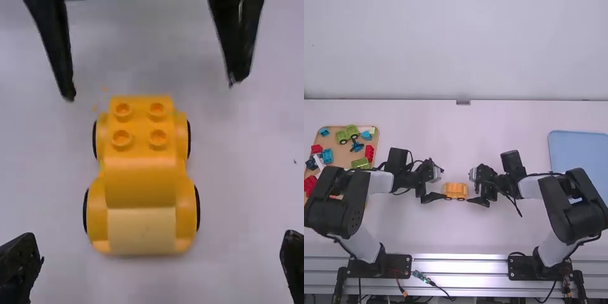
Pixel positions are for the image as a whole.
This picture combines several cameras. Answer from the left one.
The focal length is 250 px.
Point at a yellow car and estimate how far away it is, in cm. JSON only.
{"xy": [140, 178], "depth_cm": 10.9}
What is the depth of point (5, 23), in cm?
25.4
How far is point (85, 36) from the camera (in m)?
0.25
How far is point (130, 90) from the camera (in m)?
0.21
